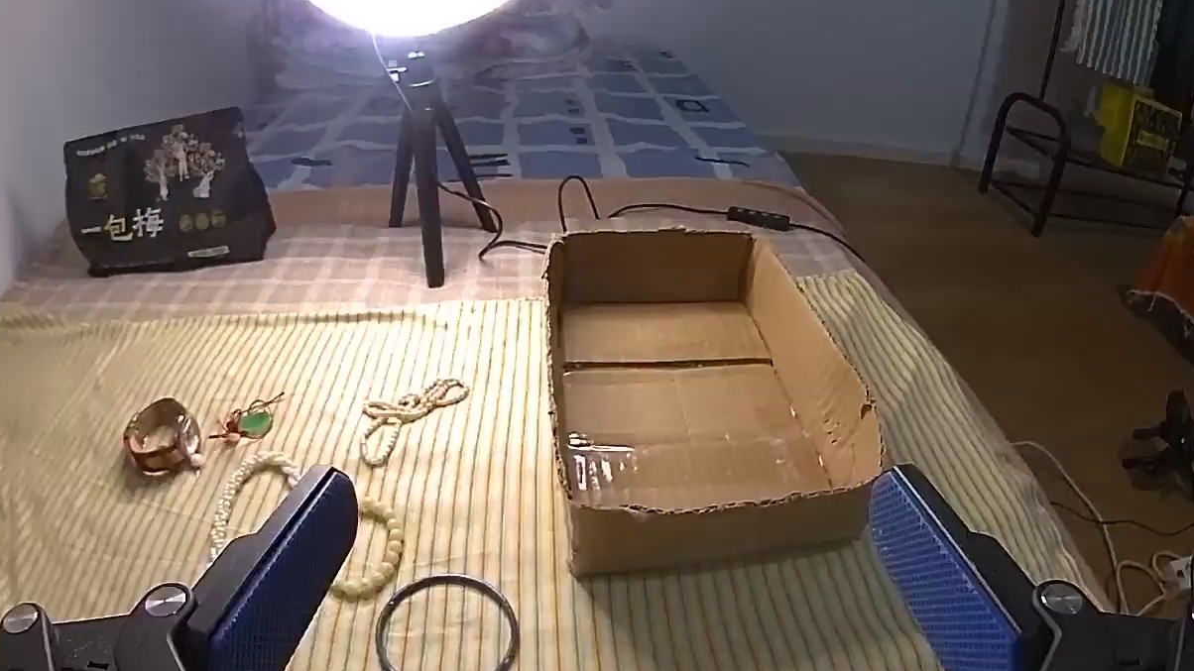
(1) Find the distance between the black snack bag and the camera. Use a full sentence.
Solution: Relative to the camera, the black snack bag sits at a depth of 48.2 centimetres.
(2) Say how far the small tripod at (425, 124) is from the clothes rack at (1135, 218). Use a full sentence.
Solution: distance from the small tripod at (425, 124) to the clothes rack at (1135, 218) is roughly 253.0 centimetres
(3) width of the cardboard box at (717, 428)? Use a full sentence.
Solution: The cardboard box at (717, 428) measures 19.1 centimetres across.
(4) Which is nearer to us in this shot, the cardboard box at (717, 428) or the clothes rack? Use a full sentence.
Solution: Looking at the cardboard box at (717, 428) and the clothes rack, the camera sits closer to the cardboard box.
